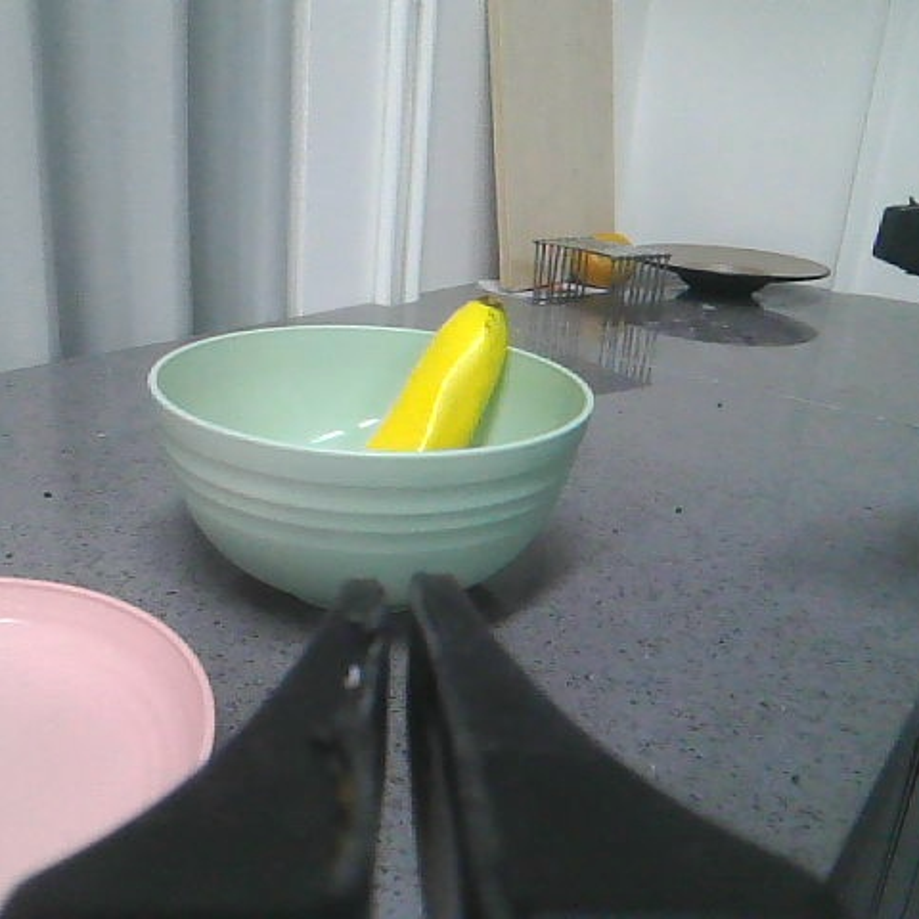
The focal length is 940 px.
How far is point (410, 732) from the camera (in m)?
0.112
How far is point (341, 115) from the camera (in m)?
0.917
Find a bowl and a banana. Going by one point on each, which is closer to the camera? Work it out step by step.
Bowl: pixel (270, 412), depth: about 50.6 cm
Banana: pixel (437, 412), depth: about 45.7 cm
Depths: 45.7 < 50.6
Answer: banana
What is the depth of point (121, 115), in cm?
76.0
